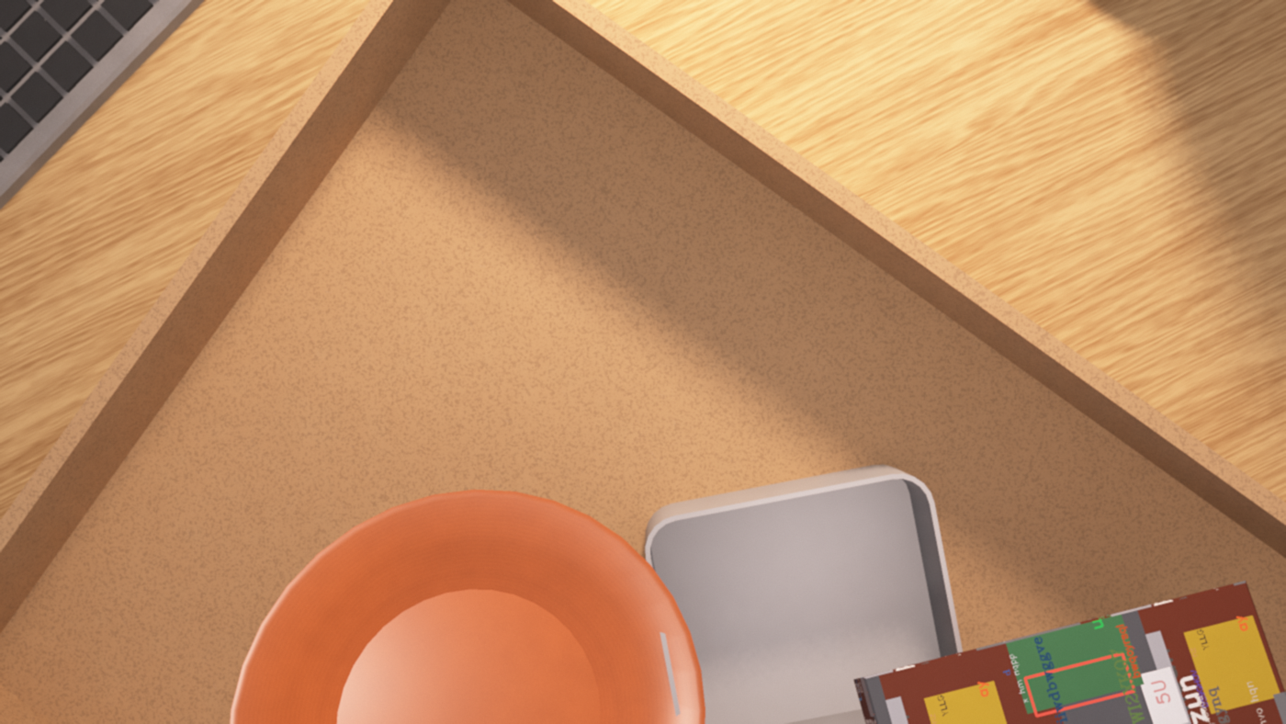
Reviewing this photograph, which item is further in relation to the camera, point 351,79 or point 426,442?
point 426,442

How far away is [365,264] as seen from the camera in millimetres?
618

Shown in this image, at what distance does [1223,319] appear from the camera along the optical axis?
62.1 cm

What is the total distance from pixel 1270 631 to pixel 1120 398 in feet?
0.526

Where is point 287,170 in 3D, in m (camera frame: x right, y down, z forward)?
(-0.146, -0.079, 0.563)

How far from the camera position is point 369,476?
2.029 feet

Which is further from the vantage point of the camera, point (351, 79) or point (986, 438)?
point (986, 438)

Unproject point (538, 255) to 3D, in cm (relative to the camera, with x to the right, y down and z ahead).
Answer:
(-4.7, -4.8, 61.8)

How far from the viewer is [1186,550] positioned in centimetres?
61.9

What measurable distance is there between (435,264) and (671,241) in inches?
4.22

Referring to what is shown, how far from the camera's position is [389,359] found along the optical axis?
618 mm

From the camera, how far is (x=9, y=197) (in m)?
0.617

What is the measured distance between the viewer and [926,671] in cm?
53.9

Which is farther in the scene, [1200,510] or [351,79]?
[1200,510]

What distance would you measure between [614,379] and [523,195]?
0.306 ft

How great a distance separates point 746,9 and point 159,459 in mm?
335

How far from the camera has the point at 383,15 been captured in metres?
0.546

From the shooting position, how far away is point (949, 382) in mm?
618

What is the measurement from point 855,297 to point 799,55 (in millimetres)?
113

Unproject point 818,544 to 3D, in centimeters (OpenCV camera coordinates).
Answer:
(7.9, 8.2, 61.6)

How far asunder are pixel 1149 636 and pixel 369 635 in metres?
0.310
